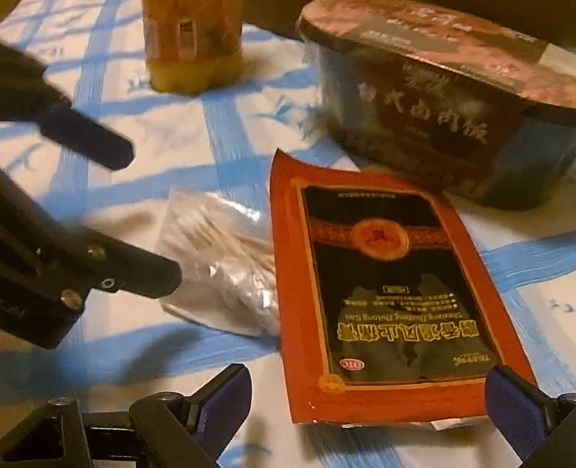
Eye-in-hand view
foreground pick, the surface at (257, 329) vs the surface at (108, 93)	The surface at (257, 329)
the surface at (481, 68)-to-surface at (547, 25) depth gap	6.4cm
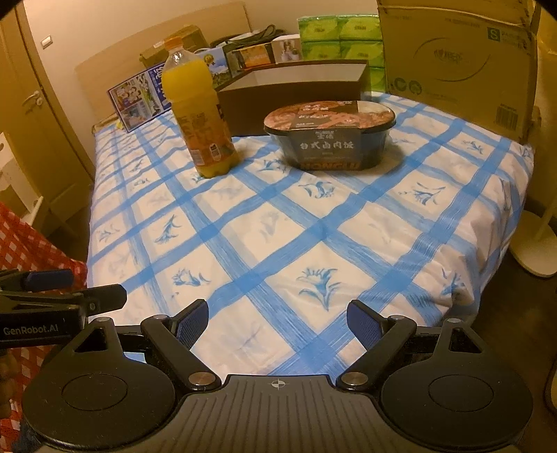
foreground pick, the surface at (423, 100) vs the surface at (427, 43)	The surface at (427, 43)
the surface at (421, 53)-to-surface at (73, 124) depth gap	85.2cm
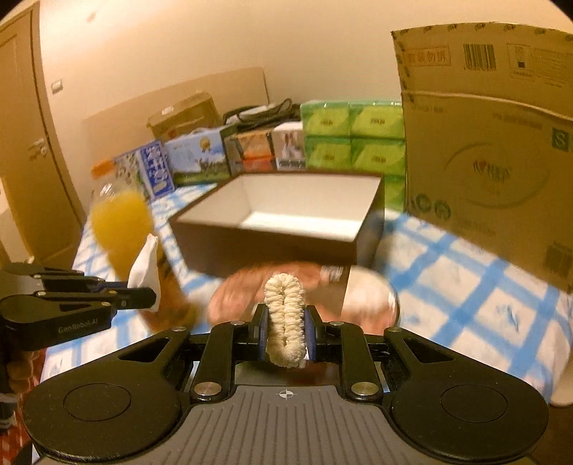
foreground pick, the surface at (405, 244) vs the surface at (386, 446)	The surface at (386, 446)
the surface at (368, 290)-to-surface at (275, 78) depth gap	136.3cm
